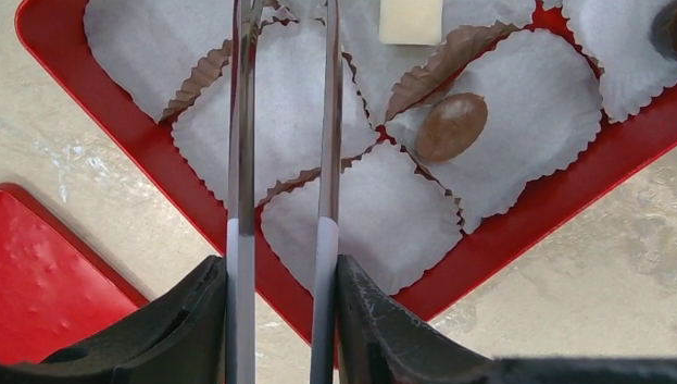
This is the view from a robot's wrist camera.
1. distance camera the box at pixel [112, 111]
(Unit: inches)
7.4 in
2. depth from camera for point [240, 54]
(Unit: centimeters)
14.8 cm
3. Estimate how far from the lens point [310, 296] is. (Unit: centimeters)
24.0 cm
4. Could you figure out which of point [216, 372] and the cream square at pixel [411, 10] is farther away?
the cream square at pixel [411, 10]
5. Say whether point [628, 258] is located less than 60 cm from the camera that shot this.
yes
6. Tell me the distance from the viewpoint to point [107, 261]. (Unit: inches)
10.1 in
